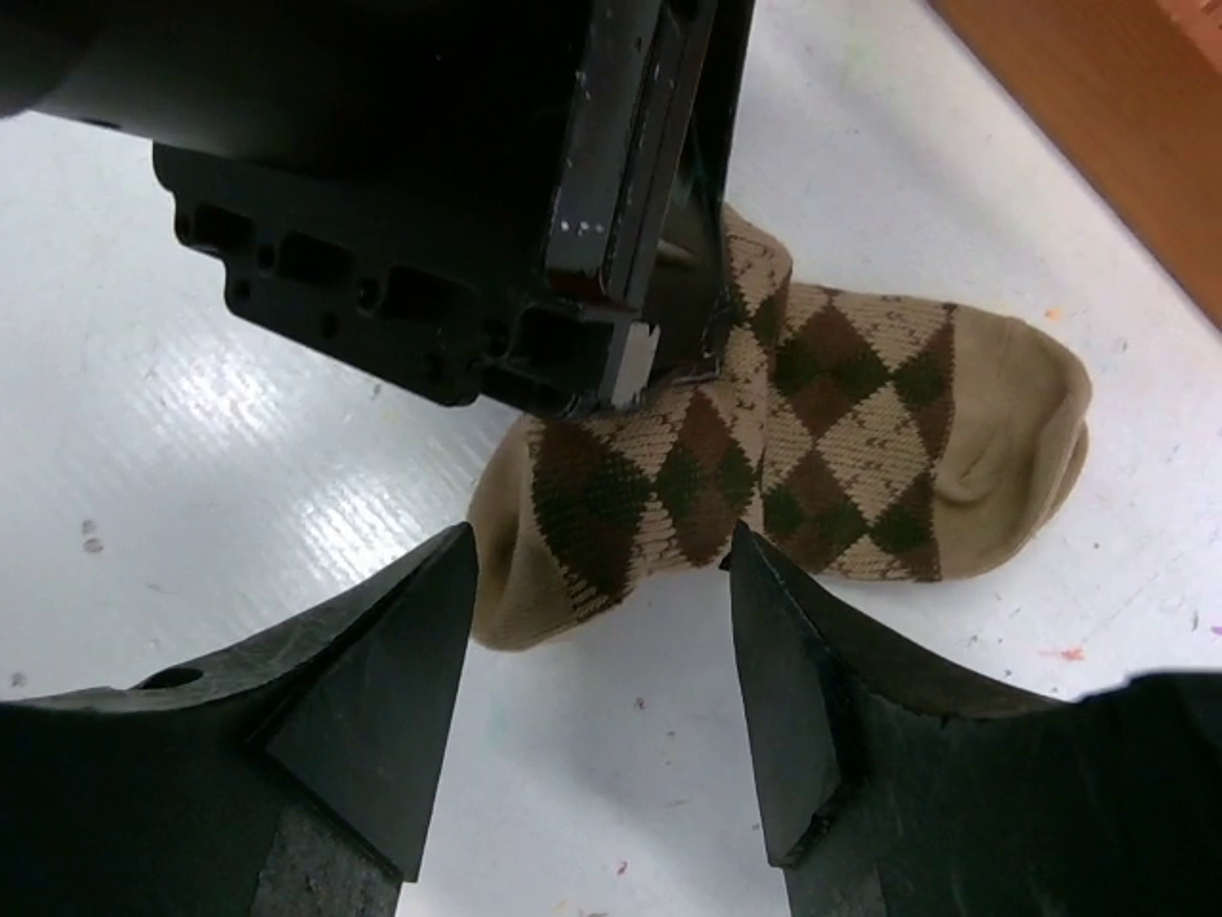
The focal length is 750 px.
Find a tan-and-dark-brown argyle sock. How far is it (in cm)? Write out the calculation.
Pixel: (898, 438)
Endpoints: (496, 449), (1073, 356)
Apparent size = sqrt((1073 - 496)^2 + (449 - 356)^2) = 584 px
Physical size: about 13.9 cm
Distance from the camera = focal length * physical size / apparent size = 750 * 13.9 / 584 = 17.9 cm
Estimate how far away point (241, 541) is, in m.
0.197
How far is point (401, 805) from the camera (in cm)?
10.2
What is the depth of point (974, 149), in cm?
20.9
